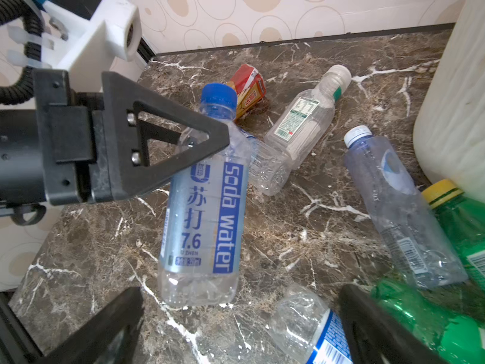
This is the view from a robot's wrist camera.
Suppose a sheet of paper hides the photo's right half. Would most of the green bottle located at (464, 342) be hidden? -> Yes
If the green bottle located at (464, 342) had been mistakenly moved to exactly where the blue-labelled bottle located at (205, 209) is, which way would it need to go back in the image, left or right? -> Right
